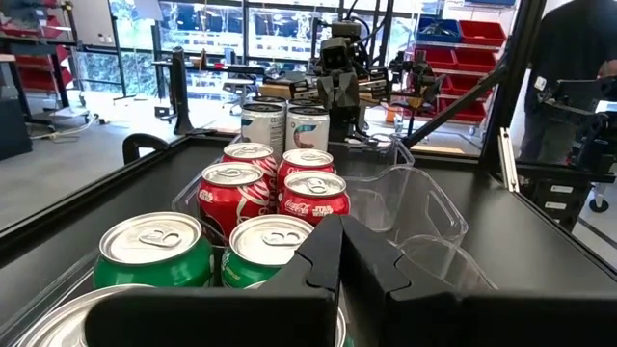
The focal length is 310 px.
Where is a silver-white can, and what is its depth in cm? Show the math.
Location: (307, 130)
Endpoints: (287, 128), (328, 129)
Apparent size = sqrt((328 - 287)**2 + (129 - 128)**2) = 41 px
True size ~ 5.7 cm
Distance = focal length * true size / apparent size = 310 * 5.7 / 41 = 43.1 cm
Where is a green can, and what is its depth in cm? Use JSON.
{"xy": [155, 249], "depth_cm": 16.9}
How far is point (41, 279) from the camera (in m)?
0.299
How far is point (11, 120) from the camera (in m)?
2.793
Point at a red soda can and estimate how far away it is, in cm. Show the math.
Location: (315, 198)
Endpoints: (285, 191), (349, 204)
Apparent size = sqrt((349 - 285)**2 + (204 - 191)**2) = 65 px
True size ~ 5.9 cm
Distance = focal length * true size / apparent size = 310 * 5.9 / 65 = 28.1 cm
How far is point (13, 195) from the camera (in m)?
2.092
